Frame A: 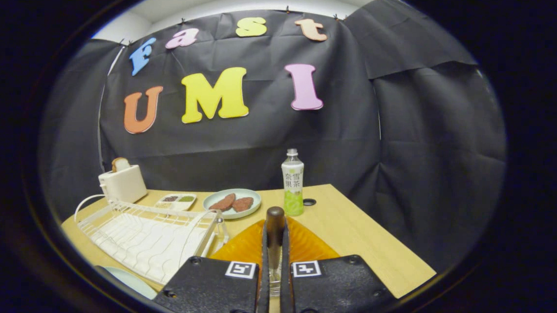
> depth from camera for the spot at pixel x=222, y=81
648 millimeters
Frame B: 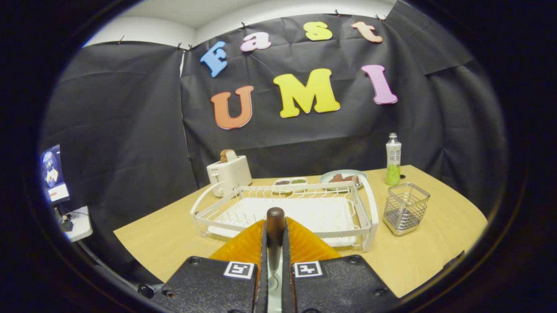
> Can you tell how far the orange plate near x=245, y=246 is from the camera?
93 millimeters
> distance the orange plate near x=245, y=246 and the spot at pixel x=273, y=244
34 millimeters
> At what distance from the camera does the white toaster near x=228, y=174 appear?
578 millimeters
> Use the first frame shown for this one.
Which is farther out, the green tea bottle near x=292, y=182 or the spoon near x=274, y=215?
the green tea bottle
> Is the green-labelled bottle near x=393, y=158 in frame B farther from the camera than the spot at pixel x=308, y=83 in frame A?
no
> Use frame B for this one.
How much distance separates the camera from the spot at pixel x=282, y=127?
863 millimeters
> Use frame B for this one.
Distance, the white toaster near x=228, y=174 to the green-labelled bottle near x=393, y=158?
607 millimeters
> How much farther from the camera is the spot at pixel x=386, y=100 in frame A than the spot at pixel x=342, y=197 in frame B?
159 millimeters
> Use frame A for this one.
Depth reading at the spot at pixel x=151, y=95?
584 millimeters
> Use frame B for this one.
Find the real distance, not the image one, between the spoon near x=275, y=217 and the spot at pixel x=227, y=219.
344 millimeters
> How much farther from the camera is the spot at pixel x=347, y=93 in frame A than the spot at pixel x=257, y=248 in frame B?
604 millimeters
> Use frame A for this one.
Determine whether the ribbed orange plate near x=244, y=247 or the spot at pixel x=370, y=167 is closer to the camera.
the ribbed orange plate near x=244, y=247
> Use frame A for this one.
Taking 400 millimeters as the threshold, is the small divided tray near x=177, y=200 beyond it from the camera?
yes
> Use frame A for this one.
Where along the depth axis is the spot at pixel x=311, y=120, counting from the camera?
710 millimeters
